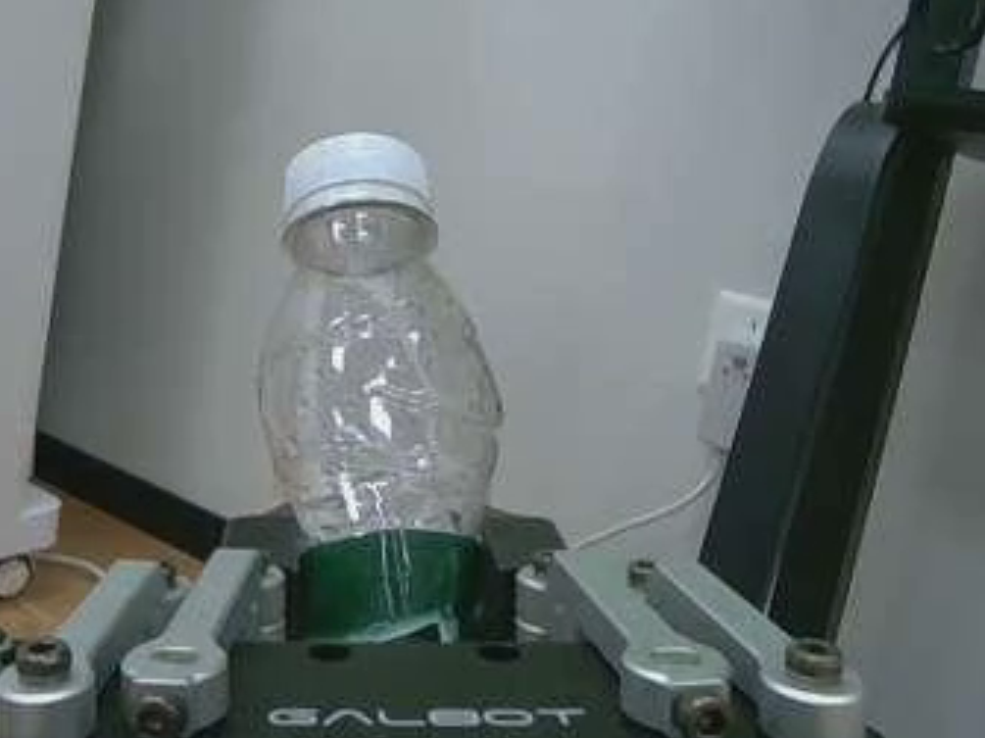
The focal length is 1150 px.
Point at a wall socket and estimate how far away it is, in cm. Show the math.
Position in the image: (739, 316)
Opposite edges: (708, 441), (744, 296)
Size in pixels = sqrt((744 - 708)^2 + (441 - 296)^2) = 149 px
Actual size: about 12.3 cm
Distance = focal length * actual size / size in pixels = 1150 * 12.3 / 149 = 94.9 cm
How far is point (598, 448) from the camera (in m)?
1.02
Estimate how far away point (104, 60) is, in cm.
140.5
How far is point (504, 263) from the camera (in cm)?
107.8
